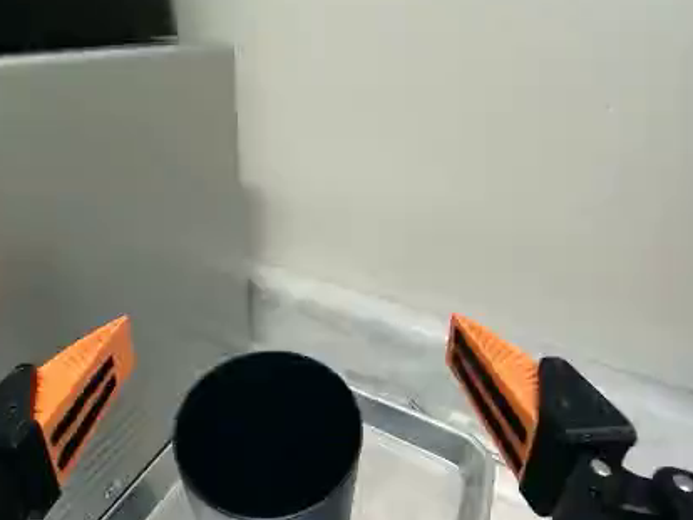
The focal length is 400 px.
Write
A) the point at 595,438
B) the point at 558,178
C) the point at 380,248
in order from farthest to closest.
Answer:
1. the point at 380,248
2. the point at 558,178
3. the point at 595,438

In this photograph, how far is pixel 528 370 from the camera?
0.469ft

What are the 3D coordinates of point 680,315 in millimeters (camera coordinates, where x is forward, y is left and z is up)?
(317, -231, -38)

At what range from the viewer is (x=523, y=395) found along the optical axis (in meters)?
0.133

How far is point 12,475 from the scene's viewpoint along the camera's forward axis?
95 millimetres

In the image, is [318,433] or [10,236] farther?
[318,433]

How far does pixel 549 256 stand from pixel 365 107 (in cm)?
18.3

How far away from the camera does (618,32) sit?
0.255m

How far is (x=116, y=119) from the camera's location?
194 millimetres

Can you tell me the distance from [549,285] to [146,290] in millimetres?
301

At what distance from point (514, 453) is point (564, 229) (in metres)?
0.223

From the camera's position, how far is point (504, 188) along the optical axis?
1.043ft

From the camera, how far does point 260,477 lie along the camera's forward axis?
25.0cm

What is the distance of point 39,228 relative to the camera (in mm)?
170

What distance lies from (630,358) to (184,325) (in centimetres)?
34.2

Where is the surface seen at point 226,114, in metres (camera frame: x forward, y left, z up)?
(0.276, 0.087, 0.106)

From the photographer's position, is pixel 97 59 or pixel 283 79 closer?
pixel 97 59
